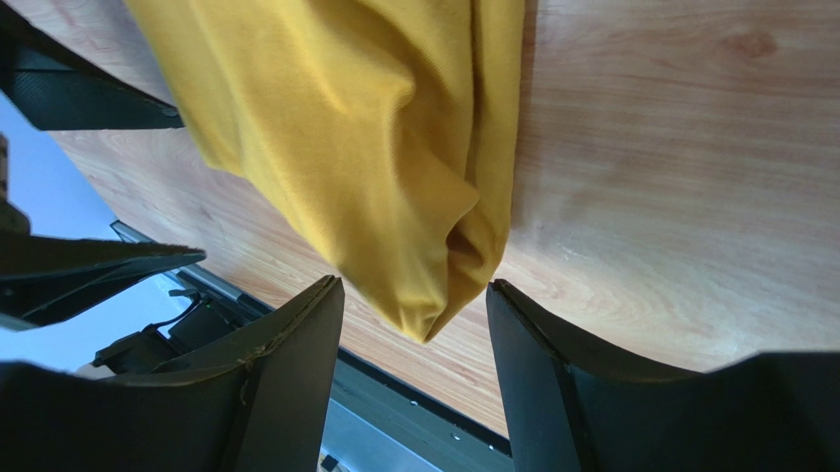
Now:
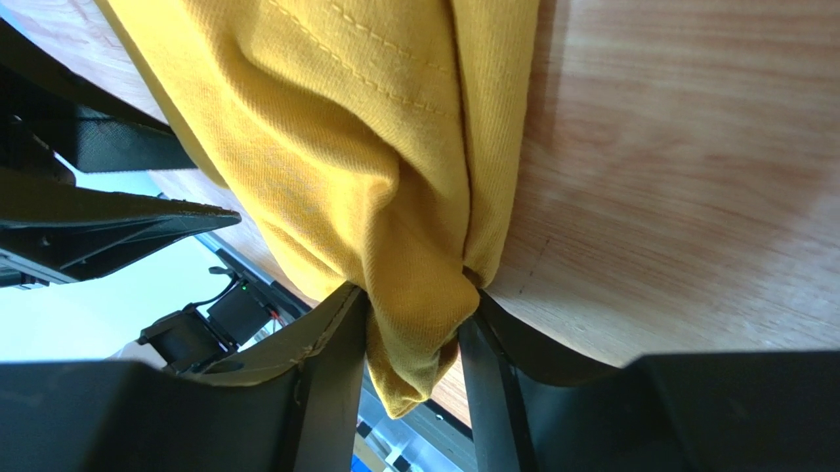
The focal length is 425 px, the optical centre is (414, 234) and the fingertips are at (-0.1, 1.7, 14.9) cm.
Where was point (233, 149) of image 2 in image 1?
[257, 83]
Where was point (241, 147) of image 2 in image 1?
[264, 82]
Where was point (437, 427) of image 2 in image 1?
[407, 416]
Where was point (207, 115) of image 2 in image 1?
[240, 51]
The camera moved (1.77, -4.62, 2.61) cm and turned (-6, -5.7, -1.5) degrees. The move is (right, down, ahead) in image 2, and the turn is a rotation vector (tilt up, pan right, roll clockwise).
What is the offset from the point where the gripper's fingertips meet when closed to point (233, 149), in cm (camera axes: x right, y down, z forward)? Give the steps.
Same point in image 1: (257, 83)
Lens distortion: small
With the camera's turn undone = (257, 83) rotated by (6, 5.7, 1.5) degrees = (302, 33)
Shift in y = 33 − 149 = -116 px
Pixels from centre = 33 − 234 = -201 px
Depth = (focal length × move down − pixels from centre × move ahead) / shift = (425 × (-4.62) − (-201) × 2.61) / (-116) = (-1963.5 − (-524.61)) / (-116) = -1438.89 / (-116) = 12.4 cm
Right of the camera = (x − centre x) × depth / focal length = (233 − 414) × 12.4 / 425 = -5.3 cm
Down from the camera = (y − centre y) × depth / focal length = (149 − 234) × 12.4 / 425 = -2.5 cm
From the fingertips = (right, down, depth) − fingertips = (-5.3, -2.5, 12.4) − (-0.1, 1.7, 14.9) = (-5.2, -4.2, -2.5) cm
If I closed now, would that point be between the fingertips? no
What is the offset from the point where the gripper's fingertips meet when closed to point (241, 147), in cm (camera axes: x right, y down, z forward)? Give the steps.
Same point in image 1: (264, 82)
Lens distortion: small
With the camera's turn undone = (264, 82) rotated by (6, 5.7, 1.5) degrees = (309, 32)
Shift in y = 32 − 147 = -115 px
Pixels from centre = 32 − 234 = -202 px
Depth = (focal length × move down − pixels from centre × move ahead) / shift = (425 × (-4.62) − (-202) × 2.61) / (-115) = (-1963.5 − (-527.22)) / (-115) = -1436.28 / (-115) = 12.5 cm
Right of the camera = (x − centre x) × depth / focal length = (241 − 414) × 12.5 / 425 = -5.1 cm
Down from the camera = (y − centre y) × depth / focal length = (147 − 234) × 12.5 / 425 = -2.6 cm
From the fingertips = (right, down, depth) − fingertips = (-5.1, -2.6, 12.5) − (-0.1, 1.7, 14.9) = (-5.0, -4.3, -2.4) cm
If I closed now, would that point be between the fingertips? no
